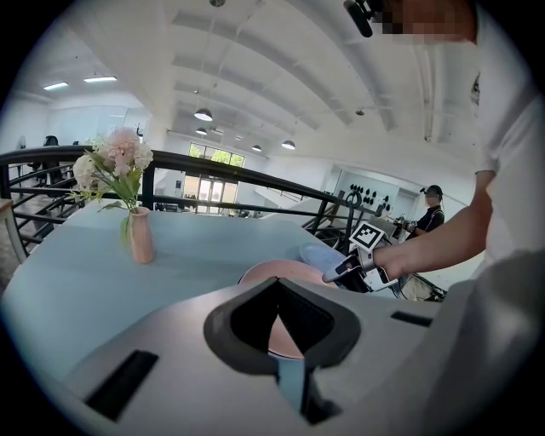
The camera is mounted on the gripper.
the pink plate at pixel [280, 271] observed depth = 0.35 m.
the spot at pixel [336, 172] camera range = 5.48 m.
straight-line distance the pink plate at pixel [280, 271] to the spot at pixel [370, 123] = 4.98 m.
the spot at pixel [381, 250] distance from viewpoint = 0.24 m.
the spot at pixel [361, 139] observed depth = 3.50 m.
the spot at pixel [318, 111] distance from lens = 3.56 m.
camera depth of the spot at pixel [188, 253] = 0.33 m.
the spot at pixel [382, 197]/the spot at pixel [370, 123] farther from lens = The spot at pixel [382, 197].
